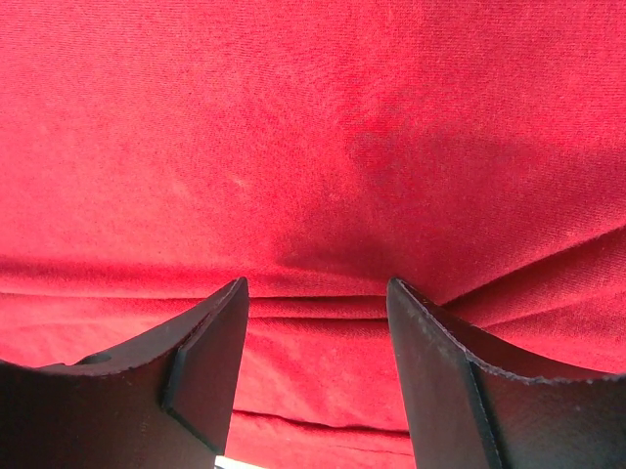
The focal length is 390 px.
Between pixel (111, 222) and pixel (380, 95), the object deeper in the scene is pixel (111, 222).
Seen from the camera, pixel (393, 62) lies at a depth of 10.3 cm.
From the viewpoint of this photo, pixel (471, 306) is 14.0 cm away.
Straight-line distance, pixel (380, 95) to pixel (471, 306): 8.2 cm.
